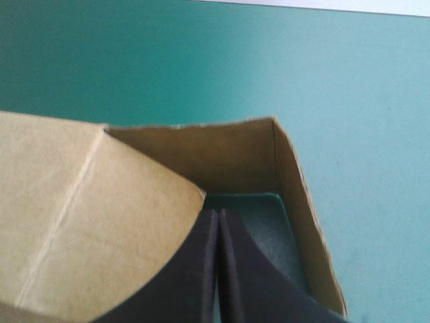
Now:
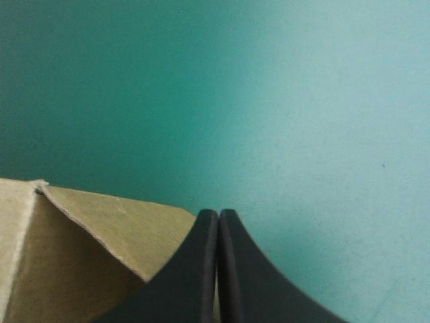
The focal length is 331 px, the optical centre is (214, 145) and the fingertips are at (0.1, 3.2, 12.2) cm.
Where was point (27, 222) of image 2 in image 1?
[95, 147]
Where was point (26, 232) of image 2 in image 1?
[94, 153]
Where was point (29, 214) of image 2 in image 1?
[98, 143]
